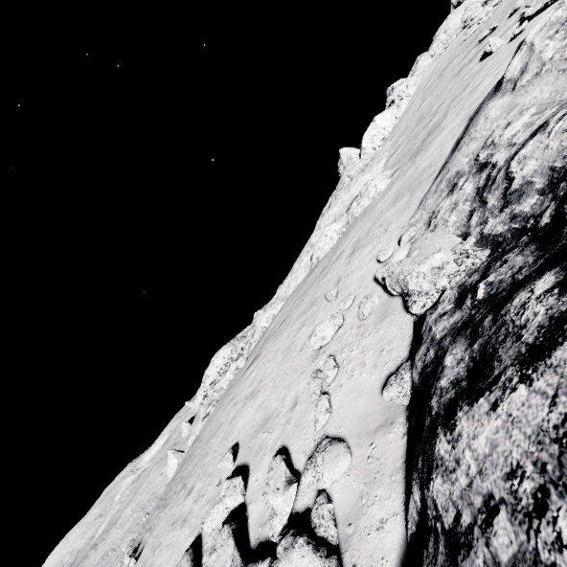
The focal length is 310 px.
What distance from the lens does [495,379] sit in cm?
268

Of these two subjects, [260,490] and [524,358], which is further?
[260,490]

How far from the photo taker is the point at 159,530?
9730 millimetres

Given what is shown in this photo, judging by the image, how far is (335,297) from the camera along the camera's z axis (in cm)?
906

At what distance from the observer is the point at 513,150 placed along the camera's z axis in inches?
206

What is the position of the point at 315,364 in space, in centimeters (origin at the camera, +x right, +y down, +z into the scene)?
(83, 202, 765)

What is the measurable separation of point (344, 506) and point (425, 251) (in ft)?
15.4

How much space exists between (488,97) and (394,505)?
374 inches

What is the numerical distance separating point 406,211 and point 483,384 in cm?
733

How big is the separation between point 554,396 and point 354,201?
13159 mm

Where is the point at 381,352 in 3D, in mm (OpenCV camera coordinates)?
(1935, 1354, 5936)

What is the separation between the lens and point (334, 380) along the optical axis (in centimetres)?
658

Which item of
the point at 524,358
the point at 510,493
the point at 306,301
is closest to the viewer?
the point at 510,493

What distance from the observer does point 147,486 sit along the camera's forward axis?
66.3 m

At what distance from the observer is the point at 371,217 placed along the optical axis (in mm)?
11316

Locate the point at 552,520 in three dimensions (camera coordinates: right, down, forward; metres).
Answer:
(1.60, 1.41, 1.77)

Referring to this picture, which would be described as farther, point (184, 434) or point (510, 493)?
point (184, 434)

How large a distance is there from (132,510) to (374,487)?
78.1m

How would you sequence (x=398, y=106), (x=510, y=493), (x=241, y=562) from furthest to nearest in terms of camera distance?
(x=398, y=106), (x=241, y=562), (x=510, y=493)

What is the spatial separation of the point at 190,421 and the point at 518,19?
285 feet

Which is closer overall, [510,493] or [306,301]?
[510,493]

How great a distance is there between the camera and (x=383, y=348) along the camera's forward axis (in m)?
5.98

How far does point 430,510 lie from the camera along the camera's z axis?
2980 millimetres
